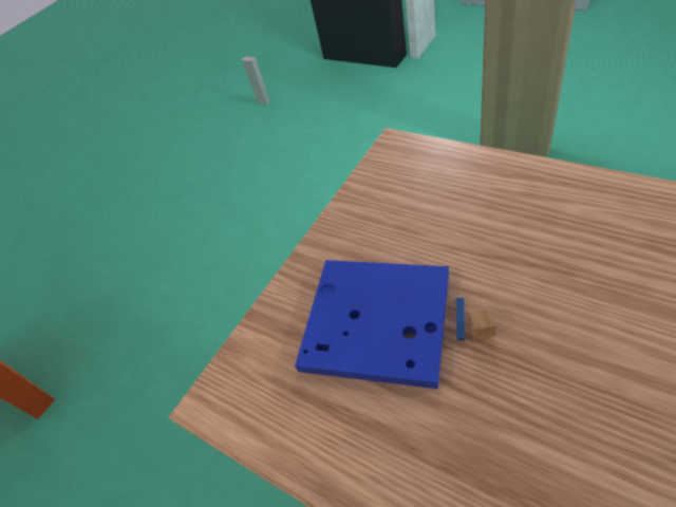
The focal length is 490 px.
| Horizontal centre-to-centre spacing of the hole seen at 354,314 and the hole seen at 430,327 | 11.9 centimeters |
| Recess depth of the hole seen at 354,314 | 1.7 centimeters |
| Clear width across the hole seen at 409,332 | 2.1 centimeters |
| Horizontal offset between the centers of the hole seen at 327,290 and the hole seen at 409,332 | 15.6 centimeters |
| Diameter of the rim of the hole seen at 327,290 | 2.6 centimeters |
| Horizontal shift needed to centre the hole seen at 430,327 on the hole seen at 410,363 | 6.5 centimeters |
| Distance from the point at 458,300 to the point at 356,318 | 16.2 centimeters |
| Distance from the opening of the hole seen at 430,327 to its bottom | 1.0 centimeters |
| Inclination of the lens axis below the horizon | 49 deg |
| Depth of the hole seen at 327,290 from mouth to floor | 0.4 centimeters |
